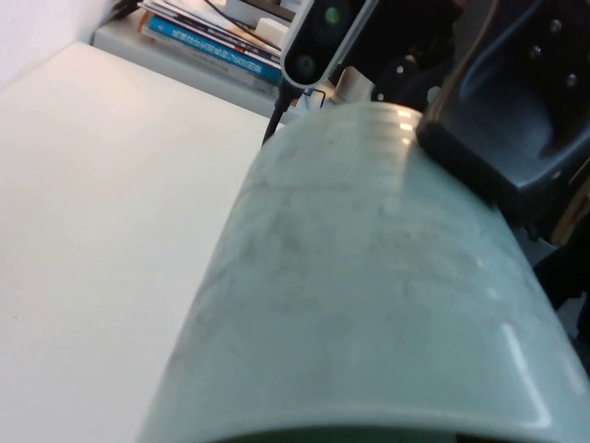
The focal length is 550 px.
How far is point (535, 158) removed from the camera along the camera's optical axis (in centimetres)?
12.7

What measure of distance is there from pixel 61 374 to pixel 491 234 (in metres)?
0.37

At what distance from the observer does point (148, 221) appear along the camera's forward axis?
583 millimetres

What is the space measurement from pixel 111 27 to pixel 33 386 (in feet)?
2.55

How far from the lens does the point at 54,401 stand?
380mm

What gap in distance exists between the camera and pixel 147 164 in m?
0.68

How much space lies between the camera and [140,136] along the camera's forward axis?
0.73 meters

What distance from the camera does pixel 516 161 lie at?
124 millimetres

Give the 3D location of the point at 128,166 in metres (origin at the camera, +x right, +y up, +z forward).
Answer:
(-0.191, 0.073, 0.655)

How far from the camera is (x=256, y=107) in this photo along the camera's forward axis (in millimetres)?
1002

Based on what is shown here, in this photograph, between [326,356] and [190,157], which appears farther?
[190,157]

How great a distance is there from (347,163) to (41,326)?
0.38 meters

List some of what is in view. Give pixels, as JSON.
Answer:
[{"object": "cup", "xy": [369, 277]}]

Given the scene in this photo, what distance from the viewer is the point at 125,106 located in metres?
0.78

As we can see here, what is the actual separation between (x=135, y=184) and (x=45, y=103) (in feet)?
0.59

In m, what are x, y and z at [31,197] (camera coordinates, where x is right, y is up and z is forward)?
(-0.251, 0.031, 0.544)

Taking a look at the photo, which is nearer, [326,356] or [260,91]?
[326,356]
